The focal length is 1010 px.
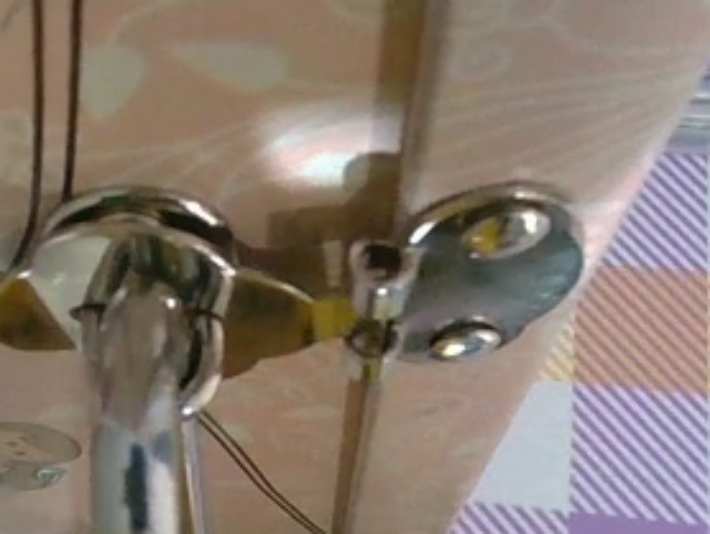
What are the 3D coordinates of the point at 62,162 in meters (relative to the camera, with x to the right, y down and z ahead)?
(-0.017, -0.006, 0.058)

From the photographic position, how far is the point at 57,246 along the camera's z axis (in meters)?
0.061

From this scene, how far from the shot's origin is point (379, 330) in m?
0.074

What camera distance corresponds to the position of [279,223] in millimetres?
65

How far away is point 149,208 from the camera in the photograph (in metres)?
0.061

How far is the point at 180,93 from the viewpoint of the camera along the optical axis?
0.176 ft

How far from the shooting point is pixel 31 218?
62mm

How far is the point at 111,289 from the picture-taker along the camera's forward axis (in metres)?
0.061

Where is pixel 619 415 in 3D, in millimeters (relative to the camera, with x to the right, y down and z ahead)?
(177, 102, 714)

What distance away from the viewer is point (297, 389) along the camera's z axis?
94mm

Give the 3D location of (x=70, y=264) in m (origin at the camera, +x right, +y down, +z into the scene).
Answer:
(-0.018, 0.000, 0.062)

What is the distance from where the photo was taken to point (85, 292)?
63mm
